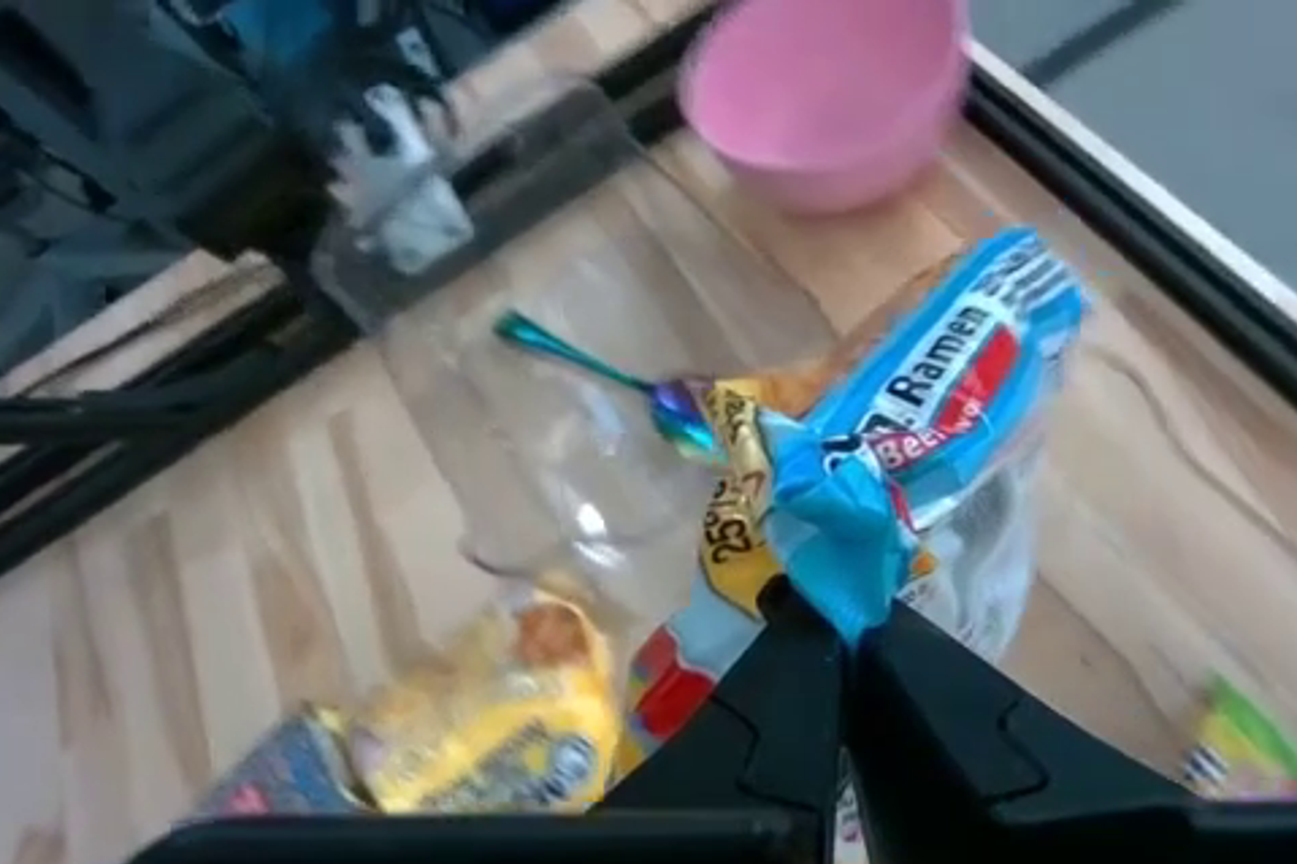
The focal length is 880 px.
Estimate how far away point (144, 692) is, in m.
0.492
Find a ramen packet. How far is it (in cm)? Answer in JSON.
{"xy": [875, 442], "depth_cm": 11.2}
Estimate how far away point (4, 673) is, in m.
0.530
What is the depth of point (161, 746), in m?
0.473
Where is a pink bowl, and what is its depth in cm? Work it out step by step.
Position in the image: (821, 79)
Opposite edges: (683, 106), (957, 106)
Span in the image = 957 - 683 = 274 px
True span ~ 14.5 cm
Distance from the camera = focal length * true span / span in the image = 880 * 14.5 / 274 = 46.6 cm
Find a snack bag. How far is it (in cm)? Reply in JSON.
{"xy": [486, 732], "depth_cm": 37.4}
